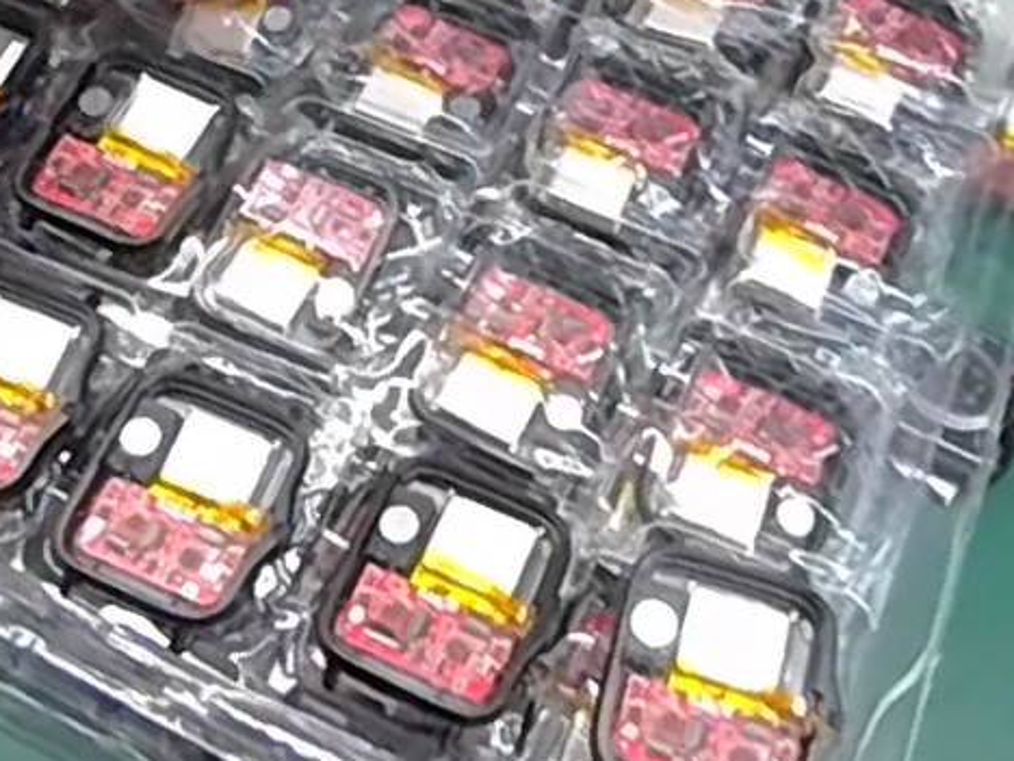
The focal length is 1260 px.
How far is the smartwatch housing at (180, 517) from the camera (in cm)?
23.6
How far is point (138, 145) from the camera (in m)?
0.27
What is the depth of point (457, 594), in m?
0.23
